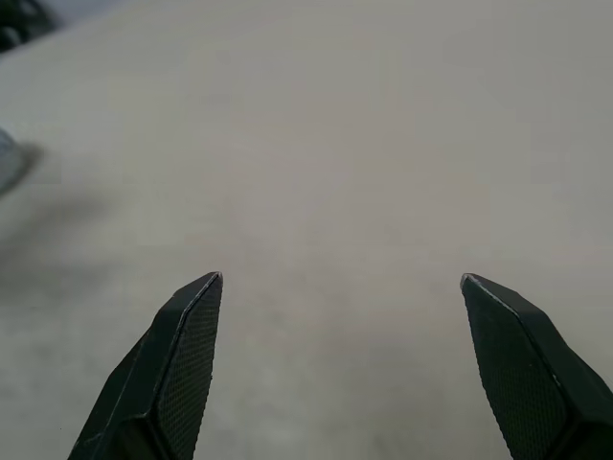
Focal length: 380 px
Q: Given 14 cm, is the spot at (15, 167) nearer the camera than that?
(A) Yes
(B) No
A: B
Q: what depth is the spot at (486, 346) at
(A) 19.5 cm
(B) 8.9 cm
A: B
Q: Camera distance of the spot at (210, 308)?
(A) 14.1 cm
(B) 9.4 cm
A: B
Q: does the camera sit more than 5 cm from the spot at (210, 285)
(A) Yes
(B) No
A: A
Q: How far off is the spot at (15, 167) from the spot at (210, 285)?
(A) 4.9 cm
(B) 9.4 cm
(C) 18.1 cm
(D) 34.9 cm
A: D
